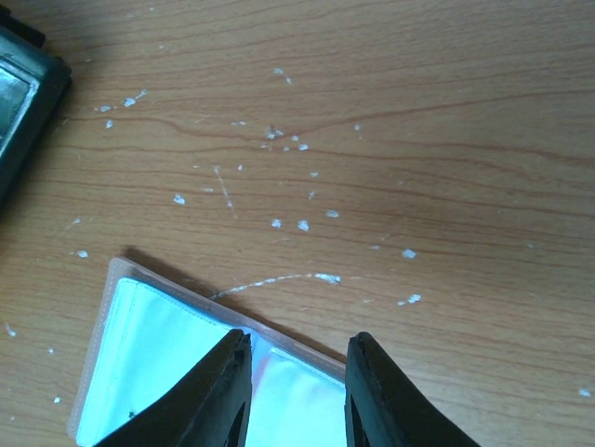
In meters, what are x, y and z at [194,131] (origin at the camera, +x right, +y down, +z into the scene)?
(-0.049, -0.043, 0.174)

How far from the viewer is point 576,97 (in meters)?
0.127

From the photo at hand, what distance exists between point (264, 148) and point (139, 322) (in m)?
0.100

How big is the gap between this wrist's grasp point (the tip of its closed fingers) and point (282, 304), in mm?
66

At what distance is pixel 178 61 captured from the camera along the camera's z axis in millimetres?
177

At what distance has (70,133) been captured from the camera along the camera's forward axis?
0.653 feet

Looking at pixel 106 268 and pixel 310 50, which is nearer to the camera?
pixel 310 50

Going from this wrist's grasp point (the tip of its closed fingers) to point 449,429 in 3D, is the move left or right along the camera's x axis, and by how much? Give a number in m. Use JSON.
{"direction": "right", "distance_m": 0.021}

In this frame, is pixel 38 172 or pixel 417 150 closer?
pixel 417 150

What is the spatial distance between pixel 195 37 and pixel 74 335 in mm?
170

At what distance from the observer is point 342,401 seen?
14.6 cm

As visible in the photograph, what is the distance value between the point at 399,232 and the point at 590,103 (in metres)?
0.079

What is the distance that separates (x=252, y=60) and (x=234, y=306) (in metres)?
0.113

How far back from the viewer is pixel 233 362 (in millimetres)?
76

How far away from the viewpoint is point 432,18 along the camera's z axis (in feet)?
0.464

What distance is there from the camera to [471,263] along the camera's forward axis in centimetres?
13.7

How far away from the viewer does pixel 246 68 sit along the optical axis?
166 mm

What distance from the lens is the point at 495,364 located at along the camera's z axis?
135 millimetres

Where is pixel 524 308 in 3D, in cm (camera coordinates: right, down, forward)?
(8.3, 3.2, 13.2)

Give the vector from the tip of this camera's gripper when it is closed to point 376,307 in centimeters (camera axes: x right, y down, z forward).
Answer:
(3.1, 0.2, 5.3)

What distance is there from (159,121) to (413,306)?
147mm

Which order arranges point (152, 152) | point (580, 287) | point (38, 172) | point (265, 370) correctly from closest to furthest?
point (580, 287), point (265, 370), point (152, 152), point (38, 172)

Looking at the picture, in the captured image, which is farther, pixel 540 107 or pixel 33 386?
pixel 33 386

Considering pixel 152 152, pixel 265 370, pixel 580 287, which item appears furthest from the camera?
pixel 152 152

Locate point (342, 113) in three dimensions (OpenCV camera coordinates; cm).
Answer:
(1.9, -4.5, 15.3)

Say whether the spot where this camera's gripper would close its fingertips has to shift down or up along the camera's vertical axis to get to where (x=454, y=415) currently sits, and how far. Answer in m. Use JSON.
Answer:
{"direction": "down", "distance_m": 0.042}
